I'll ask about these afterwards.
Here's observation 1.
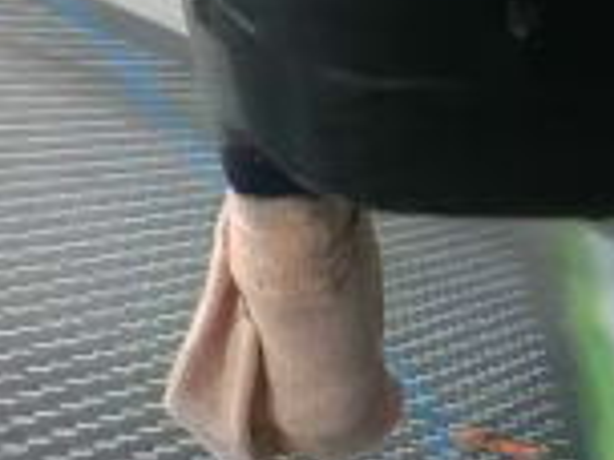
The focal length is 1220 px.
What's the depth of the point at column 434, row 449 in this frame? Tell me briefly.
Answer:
Roughly 726 mm from the viewpoint.
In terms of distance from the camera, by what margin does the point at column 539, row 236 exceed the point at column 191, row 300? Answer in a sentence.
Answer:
The point at column 539, row 236 sits 291 mm further back.
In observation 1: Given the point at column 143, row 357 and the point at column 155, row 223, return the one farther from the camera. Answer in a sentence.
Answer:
It would be the point at column 155, row 223.
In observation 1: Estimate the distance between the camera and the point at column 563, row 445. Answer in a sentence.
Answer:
Its depth is about 789 mm.
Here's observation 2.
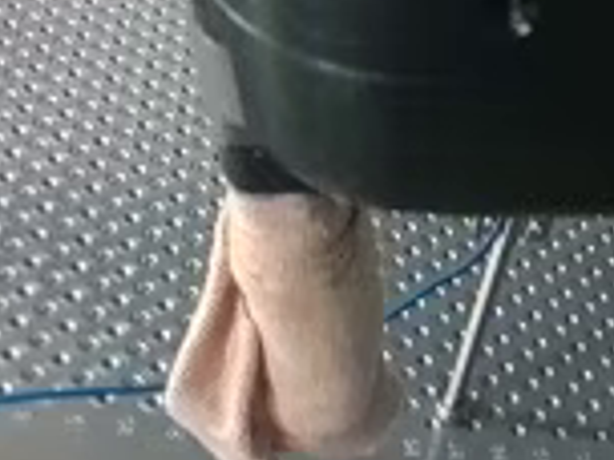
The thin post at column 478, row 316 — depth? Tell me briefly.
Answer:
Somewhere near 516 mm.
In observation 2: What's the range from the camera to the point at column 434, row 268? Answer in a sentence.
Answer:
The camera is 633 mm from the point at column 434, row 268.
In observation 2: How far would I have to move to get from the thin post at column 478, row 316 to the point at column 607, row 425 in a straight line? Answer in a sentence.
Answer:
I'd say 99 mm.
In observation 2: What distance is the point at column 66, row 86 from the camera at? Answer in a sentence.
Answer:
Its depth is about 706 mm.
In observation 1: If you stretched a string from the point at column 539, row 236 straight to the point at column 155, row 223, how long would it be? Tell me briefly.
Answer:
~380 mm
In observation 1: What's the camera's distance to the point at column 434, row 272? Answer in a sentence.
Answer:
The point at column 434, row 272 sits about 906 mm away.
